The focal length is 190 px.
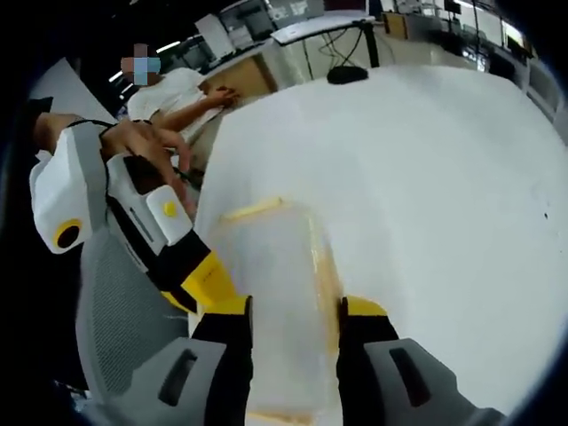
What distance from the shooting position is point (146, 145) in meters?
0.092

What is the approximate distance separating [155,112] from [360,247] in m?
0.928

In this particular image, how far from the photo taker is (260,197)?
0.858 ft

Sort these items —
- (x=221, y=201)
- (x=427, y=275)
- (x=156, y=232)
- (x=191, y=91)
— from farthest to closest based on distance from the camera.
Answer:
1. (x=191, y=91)
2. (x=221, y=201)
3. (x=427, y=275)
4. (x=156, y=232)

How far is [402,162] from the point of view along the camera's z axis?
20.5 centimetres

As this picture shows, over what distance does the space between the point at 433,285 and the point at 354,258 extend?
0.090 meters

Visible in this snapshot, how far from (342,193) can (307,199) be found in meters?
0.043

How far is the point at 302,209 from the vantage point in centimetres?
22.7

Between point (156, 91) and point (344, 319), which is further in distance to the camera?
point (156, 91)

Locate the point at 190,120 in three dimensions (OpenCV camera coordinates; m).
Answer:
(-0.438, -0.417, 0.653)

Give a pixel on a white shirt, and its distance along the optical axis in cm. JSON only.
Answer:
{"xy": [173, 98], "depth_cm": 63.2}

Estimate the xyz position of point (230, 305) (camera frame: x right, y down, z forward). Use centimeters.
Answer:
(-3.4, 5.0, 9.3)

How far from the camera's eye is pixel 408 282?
148mm

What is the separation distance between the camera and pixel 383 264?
16.5 centimetres

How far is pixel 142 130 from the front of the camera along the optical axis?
97mm

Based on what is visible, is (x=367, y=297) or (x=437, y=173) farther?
(x=437, y=173)

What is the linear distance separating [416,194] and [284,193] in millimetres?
168

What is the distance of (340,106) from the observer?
0.301 metres
